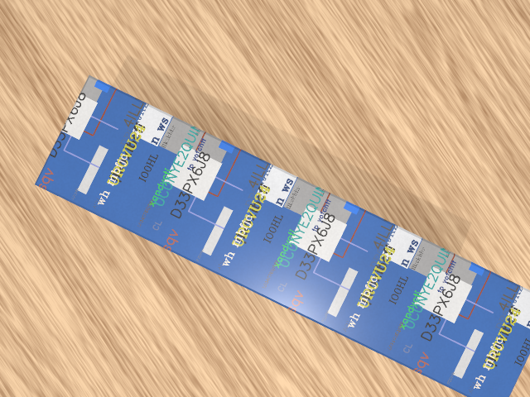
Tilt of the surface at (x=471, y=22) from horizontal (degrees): 0°
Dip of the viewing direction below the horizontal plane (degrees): 89°
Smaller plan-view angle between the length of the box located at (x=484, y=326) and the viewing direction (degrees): 68°
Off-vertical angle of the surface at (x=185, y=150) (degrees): 90°
